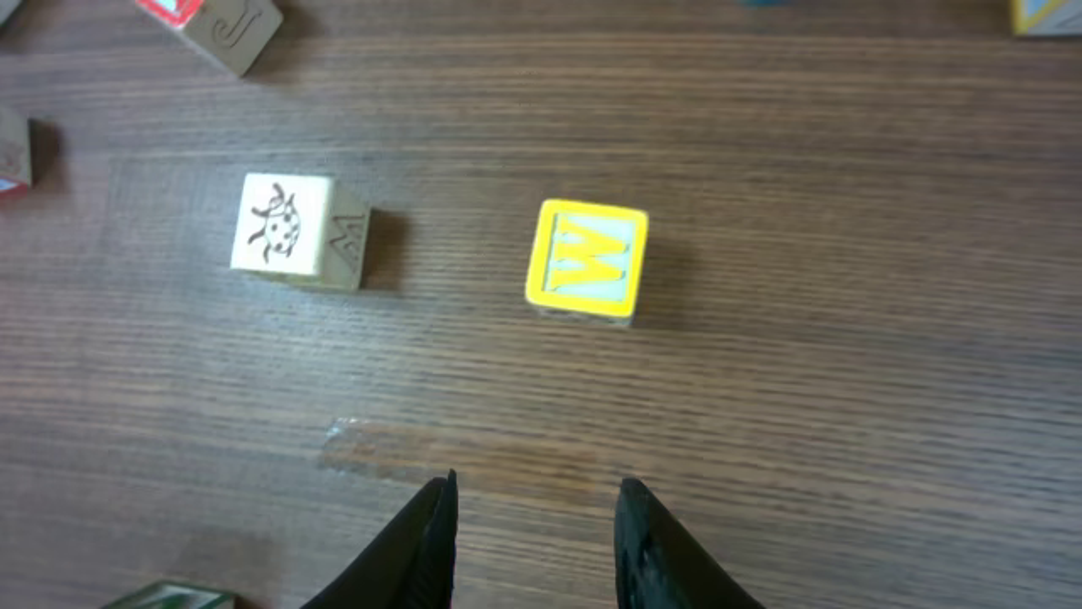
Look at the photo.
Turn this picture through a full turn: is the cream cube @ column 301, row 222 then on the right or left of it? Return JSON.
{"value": "left"}
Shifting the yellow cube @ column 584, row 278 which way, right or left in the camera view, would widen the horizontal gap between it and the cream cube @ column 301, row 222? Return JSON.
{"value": "right"}
